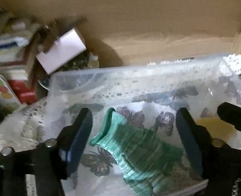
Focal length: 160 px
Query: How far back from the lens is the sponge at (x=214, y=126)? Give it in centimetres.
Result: approx. 19.5 centimetres
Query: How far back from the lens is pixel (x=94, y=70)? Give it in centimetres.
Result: approx. 19.7 centimetres
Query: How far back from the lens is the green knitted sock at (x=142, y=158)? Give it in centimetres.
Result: approx. 17.1 centimetres
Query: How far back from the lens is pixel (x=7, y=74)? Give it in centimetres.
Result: approx. 17.6 centimetres
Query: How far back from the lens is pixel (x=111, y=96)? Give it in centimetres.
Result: approx. 26.5 centimetres
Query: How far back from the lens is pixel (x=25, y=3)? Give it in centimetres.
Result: approx. 20.4 centimetres
